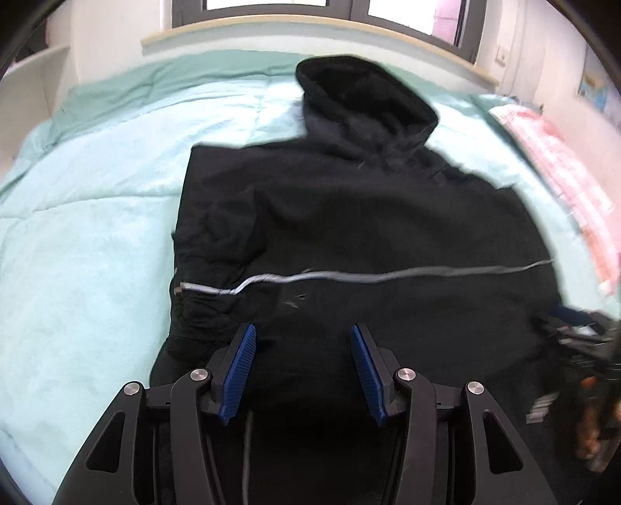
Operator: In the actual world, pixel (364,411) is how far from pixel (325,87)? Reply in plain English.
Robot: A string stretched from pixel (364,411) to pixel (325,87) would measure 43.2 centimetres.
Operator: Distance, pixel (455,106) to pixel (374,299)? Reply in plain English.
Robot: Taking depth into account, pixel (455,106) and pixel (374,299) are 81.2 centimetres apart.
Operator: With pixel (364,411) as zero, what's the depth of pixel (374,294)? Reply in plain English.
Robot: Compared with pixel (364,411), pixel (374,294) is farther from the lens by 3.6 centimetres.
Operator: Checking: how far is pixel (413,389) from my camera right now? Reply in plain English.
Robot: Measured from the camera, pixel (413,389) is 6.7 centimetres away.
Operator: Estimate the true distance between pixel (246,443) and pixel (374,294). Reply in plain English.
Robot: Pixel (246,443) and pixel (374,294) are 11.2 centimetres apart.
